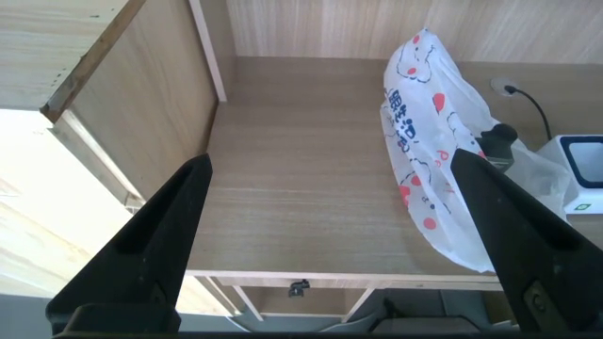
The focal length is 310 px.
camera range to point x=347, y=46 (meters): 0.660
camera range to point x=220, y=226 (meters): 0.463
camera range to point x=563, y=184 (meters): 0.439
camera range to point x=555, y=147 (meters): 0.480
